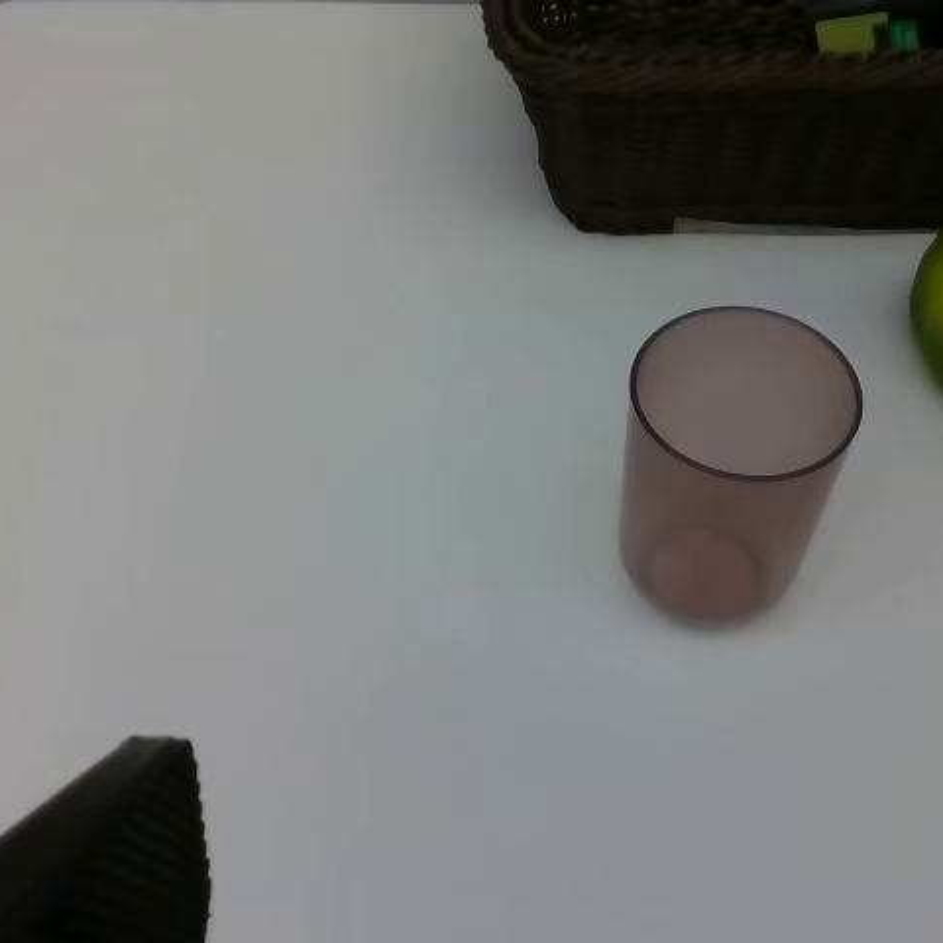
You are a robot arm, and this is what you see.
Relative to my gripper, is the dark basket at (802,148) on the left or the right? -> right
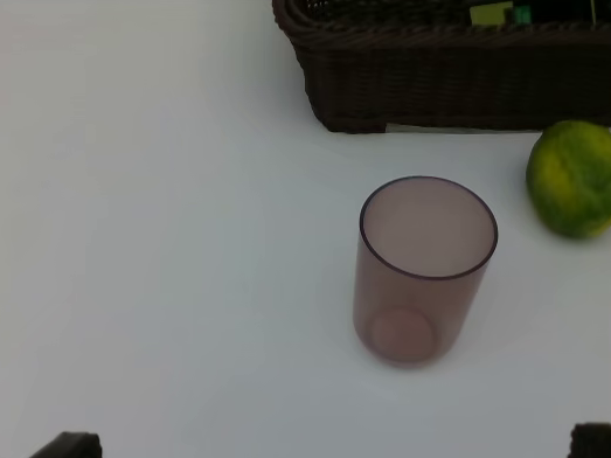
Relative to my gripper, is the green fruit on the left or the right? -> right
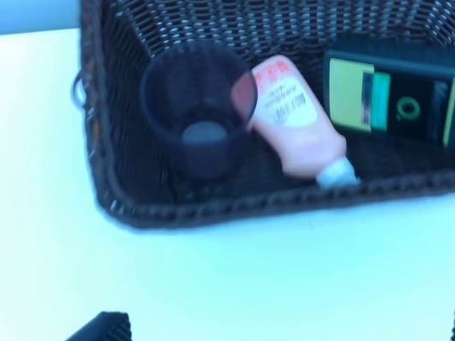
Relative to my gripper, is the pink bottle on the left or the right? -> right
